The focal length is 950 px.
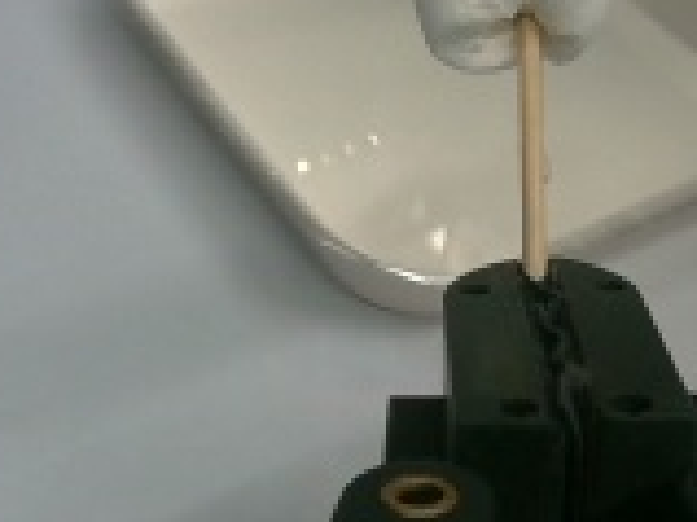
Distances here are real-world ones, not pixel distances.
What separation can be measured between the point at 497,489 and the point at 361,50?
192 millimetres

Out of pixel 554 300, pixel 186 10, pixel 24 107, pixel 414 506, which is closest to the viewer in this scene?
pixel 414 506

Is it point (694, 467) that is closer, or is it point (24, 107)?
point (694, 467)

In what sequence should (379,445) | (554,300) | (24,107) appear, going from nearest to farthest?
(554,300) < (379,445) < (24,107)

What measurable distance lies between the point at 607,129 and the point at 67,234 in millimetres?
132

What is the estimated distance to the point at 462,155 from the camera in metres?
0.23

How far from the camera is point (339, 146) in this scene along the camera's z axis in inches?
8.96

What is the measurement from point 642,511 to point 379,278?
0.11 meters

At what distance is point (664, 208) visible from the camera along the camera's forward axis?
0.21 metres

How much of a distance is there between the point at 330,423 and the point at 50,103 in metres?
0.11

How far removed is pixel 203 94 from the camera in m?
0.21

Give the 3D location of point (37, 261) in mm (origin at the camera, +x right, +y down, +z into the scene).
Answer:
(-62, 0, 198)

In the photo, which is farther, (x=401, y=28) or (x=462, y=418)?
(x=401, y=28)

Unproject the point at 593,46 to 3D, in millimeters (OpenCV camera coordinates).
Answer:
(69, -60, 265)

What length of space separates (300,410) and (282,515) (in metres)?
0.02

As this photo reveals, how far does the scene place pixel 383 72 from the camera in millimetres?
248

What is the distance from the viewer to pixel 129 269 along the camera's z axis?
0.649ft

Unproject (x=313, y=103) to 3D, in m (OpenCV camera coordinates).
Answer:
(-0.008, -0.038, 0.237)

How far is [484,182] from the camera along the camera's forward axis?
0.735 ft

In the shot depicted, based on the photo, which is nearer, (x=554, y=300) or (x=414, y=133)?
(x=554, y=300)

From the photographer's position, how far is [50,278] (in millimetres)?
195

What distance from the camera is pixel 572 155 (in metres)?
0.23

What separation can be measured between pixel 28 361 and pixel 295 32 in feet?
0.38
